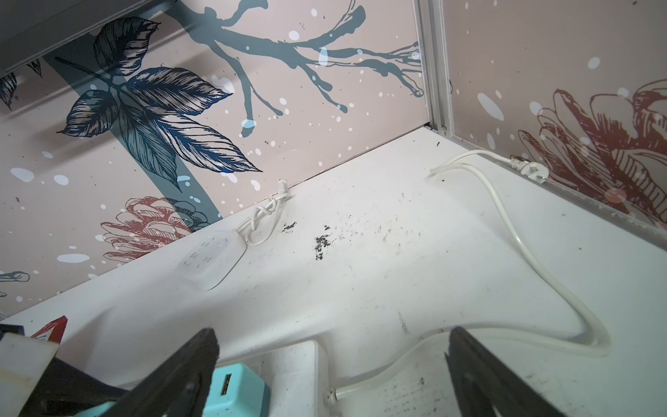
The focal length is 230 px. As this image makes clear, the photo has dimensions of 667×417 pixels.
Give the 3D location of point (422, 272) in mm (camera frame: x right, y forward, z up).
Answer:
(99, 257, -69)

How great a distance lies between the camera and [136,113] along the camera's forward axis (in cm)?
46.5

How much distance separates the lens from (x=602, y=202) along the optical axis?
28.5 cm

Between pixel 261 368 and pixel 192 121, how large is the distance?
0.470m

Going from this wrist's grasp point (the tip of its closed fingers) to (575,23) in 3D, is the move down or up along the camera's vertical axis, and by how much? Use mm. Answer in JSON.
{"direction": "up", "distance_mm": 221}

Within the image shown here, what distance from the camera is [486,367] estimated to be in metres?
0.071

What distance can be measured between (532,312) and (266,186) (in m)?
0.519

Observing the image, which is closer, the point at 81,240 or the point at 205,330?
the point at 205,330

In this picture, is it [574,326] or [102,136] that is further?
[102,136]

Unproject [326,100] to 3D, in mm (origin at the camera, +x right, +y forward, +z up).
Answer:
(-14, 510, 211)

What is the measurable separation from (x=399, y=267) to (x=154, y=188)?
22.13 inches

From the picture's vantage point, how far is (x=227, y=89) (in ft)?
1.551

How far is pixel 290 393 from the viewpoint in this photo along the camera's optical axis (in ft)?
0.600

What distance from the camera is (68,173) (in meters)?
0.491

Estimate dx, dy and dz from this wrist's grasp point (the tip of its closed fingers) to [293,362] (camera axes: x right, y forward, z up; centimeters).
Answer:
(-3.3, 10.6, -7.6)

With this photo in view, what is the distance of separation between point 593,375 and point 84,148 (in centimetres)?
78.0

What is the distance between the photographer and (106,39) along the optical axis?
16.02 inches

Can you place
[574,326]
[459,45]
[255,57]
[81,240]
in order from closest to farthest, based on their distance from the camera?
[574,326]
[459,45]
[255,57]
[81,240]

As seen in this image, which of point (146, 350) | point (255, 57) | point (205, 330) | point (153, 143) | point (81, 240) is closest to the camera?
point (205, 330)

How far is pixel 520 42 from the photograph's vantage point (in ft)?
0.980

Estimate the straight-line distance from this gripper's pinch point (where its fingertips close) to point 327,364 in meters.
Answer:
0.140

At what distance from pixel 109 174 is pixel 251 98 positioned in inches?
13.65

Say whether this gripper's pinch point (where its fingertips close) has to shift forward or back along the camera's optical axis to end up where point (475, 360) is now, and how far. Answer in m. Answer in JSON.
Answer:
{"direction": "back", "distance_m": 0.019}

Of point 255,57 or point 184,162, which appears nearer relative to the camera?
point 255,57

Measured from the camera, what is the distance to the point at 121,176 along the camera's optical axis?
51.1 centimetres

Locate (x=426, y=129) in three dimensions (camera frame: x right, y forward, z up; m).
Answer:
(0.204, 0.506, 0.151)

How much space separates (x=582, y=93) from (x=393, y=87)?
32.2cm
